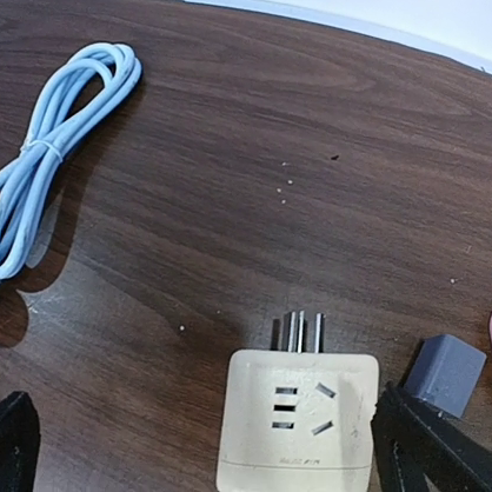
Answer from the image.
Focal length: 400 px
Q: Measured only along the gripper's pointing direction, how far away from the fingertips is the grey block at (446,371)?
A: 4.2 cm
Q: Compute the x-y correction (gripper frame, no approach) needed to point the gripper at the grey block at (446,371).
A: right: 10.9 cm, down: 3.9 cm
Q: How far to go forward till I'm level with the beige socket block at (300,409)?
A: 2.3 cm
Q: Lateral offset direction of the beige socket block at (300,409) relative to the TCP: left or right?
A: right
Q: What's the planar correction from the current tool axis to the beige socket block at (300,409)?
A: right: 3.3 cm, down: 2.7 cm
